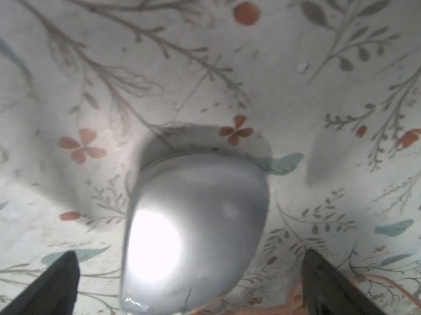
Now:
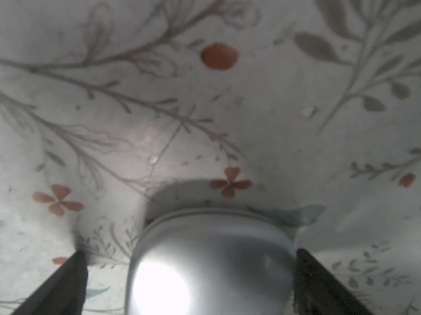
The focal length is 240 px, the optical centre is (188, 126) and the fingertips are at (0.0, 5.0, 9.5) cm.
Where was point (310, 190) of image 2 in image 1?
[294, 138]
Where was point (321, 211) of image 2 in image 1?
[300, 159]
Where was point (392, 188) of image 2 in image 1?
[351, 138]
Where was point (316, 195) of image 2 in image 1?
[299, 143]
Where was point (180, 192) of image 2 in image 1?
[194, 139]
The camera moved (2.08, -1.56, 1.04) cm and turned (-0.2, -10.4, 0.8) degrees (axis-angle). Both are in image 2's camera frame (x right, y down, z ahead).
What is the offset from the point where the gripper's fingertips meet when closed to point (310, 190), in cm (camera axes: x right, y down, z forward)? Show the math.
In image 1: (294, 138)
Lens distortion: small, but non-square pixels can throw off triangulation
Depth by eye: about 7.8 cm
Right of the camera: about 4.0 cm
Down from the camera: about 1.9 cm
From the fingertips = (right, down, depth) - fingertips = (4.0, 1.9, 7.8) - (0.0, 5.0, 9.5) = (4.0, -3.1, -1.7) cm
Would the fingertips close on that exact spot? no
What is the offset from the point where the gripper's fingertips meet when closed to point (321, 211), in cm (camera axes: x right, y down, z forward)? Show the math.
In image 1: (300, 159)
Lens distortion: small
Without the rotation = (300, 159) rotated by (0.2, 10.4, -0.8) degrees = (359, 160)
Disparity in y = 160 - 211 = -51 px
Pixels from centre = 160 - 126 = 34 px
Depth = (focal length * move down - pixels from centre * move ahead) / disparity = (240 * (-1.56) - 34 * 1.04) / (-51) = (-374.4 - 35.36) / (-51) = -409.76 / (-51) = 8.0 cm
Right of the camera = (x - centre x) * depth / focal length = (321 - 188) * 8.0 / 240 = 4.4 cm
Down from the camera = (y - centre y) * depth / focal length = (211 - 126) * 8.0 / 240 = 2.8 cm
From the fingertips = (right, down, depth) - fingertips = (4.4, 2.8, 8.0) - (0.0, 5.0, 9.5) = (4.4, -2.2, -1.5) cm
Would the fingertips close on that exact spot? no
